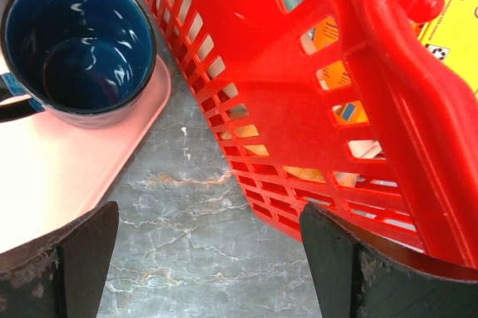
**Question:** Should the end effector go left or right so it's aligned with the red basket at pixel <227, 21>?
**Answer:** Hmm, right.

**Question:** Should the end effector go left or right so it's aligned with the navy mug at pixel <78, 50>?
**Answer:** Hmm, left.

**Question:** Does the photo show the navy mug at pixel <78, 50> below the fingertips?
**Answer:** No.

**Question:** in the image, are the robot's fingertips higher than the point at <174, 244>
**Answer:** Yes.

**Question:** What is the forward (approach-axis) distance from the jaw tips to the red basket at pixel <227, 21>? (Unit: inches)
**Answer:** Close to 3 inches.

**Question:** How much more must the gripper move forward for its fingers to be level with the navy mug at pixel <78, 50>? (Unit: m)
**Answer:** It's 0.17 meters.

